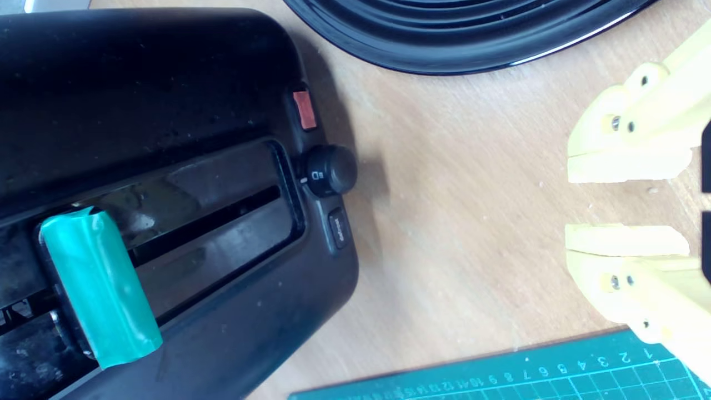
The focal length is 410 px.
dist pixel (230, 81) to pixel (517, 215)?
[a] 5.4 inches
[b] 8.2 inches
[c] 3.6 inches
b
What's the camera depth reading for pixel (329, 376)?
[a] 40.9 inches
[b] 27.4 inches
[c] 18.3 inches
c
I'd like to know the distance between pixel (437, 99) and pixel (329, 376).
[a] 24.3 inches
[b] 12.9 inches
b
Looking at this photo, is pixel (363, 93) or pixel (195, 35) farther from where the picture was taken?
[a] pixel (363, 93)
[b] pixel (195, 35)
a
